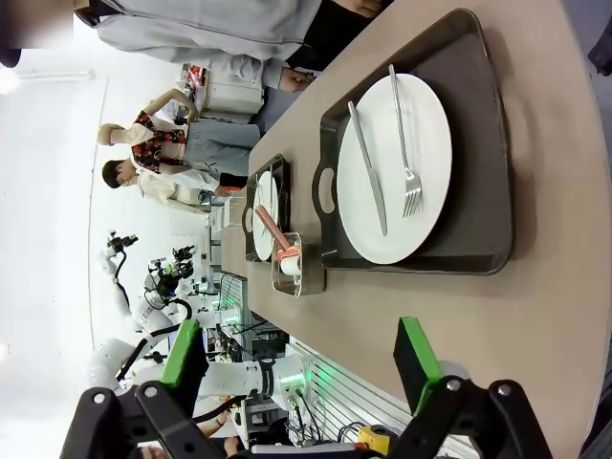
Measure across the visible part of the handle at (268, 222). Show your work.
Real span ≈ 10.9 cm
Edge pixels: (258, 207), (287, 249)
Span in pixels = √((287 − 258)² + (249 − 207)²) = 51 px
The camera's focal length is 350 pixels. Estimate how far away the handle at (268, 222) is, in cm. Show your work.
Distance from the camera = focal length × real span / span in pixels = 350 × 10.9 / 51 = 74.8 cm
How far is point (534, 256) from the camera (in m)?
0.269
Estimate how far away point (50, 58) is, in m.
3.586
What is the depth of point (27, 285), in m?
3.579
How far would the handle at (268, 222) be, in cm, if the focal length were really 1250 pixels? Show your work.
Distance from the camera = focal length × real span / span in pixels = 1250 × 10.9 / 51 = 267.2 cm
